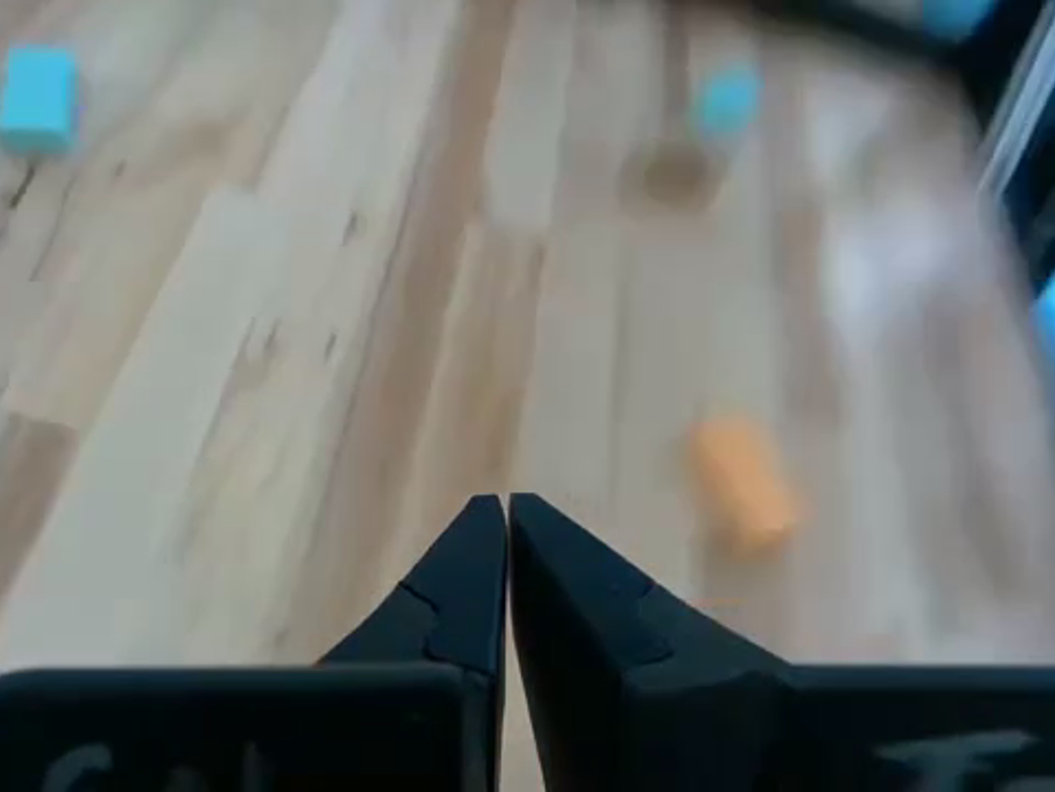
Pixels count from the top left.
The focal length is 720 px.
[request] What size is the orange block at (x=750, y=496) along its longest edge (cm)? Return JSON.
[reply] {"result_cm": 6.2}
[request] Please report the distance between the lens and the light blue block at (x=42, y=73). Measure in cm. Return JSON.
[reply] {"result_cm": 35.5}
